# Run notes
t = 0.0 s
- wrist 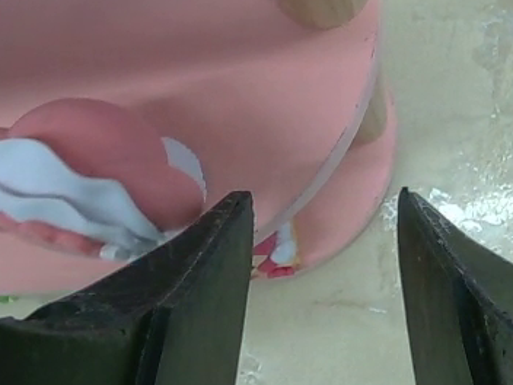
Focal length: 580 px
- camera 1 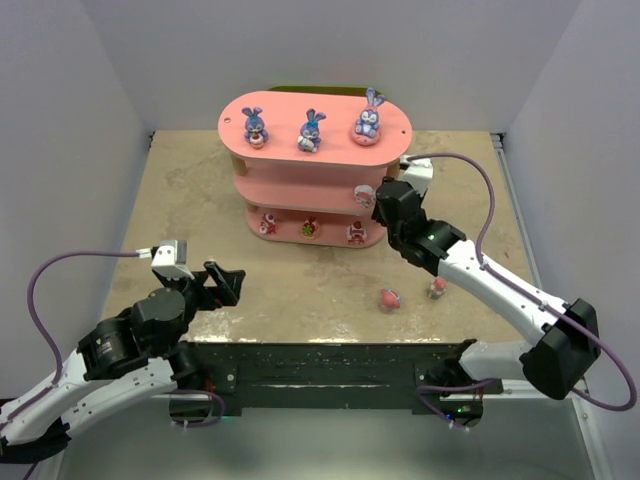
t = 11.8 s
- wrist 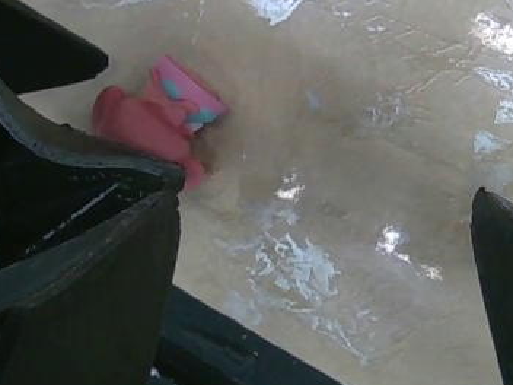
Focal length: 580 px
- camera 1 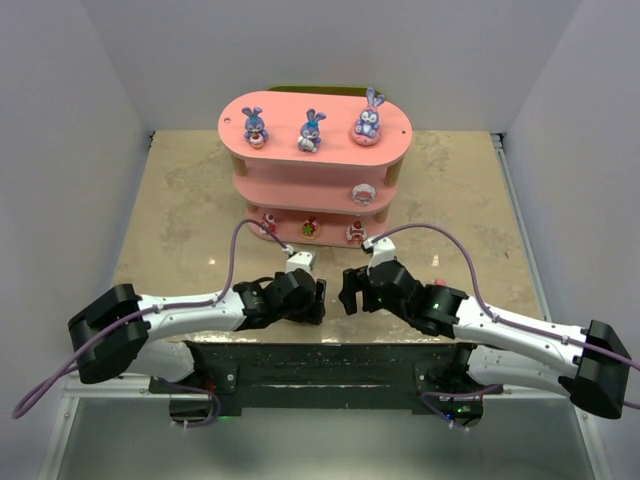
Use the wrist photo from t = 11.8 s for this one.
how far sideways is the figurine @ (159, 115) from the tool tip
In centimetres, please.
7.4 centimetres left
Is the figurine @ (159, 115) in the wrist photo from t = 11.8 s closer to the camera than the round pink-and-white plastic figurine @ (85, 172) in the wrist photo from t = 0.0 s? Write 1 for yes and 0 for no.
0
